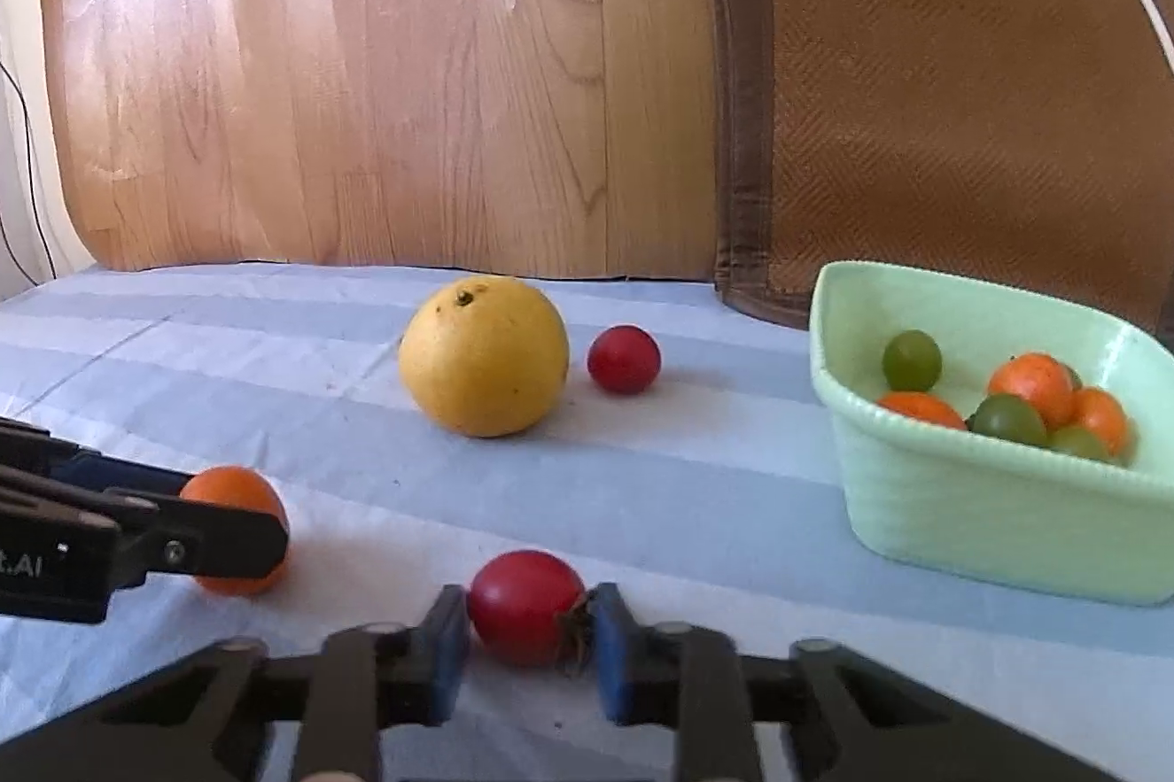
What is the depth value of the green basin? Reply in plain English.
That's 143 mm.

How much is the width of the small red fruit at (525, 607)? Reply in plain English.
Maybe 22 mm.

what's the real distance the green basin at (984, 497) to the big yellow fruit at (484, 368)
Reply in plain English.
That's roughly 165 mm.

